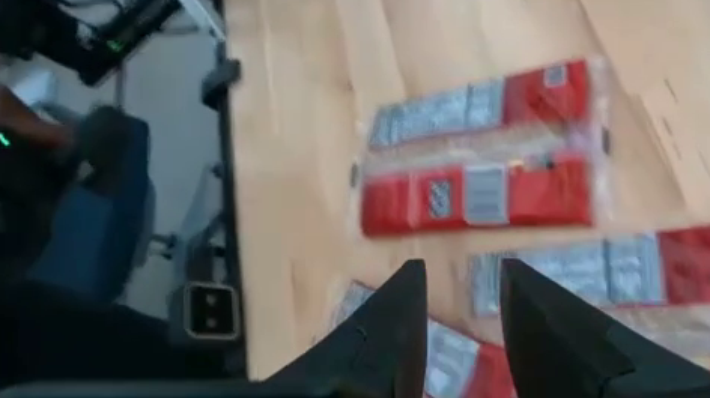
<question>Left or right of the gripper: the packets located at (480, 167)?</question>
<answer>right</answer>
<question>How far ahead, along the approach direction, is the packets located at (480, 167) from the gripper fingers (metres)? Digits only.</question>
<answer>0.195</answer>
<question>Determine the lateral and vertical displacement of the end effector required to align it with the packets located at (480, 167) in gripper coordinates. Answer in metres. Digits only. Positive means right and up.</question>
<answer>[0.025, -0.036]</answer>
